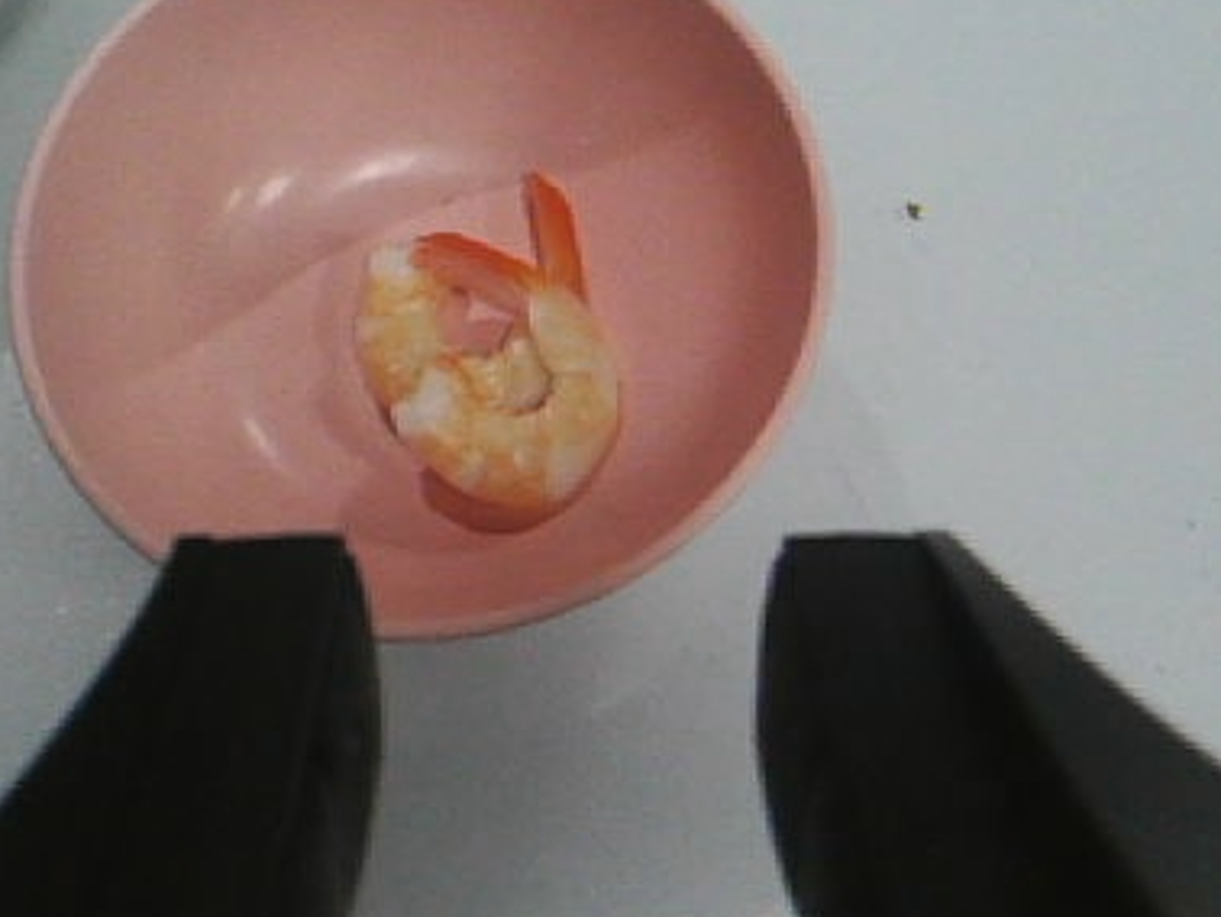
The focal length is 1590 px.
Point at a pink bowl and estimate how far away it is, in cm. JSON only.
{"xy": [350, 85], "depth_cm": 31.4}
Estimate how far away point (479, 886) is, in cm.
27.5
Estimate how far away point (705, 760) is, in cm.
28.3
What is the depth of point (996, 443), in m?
0.306
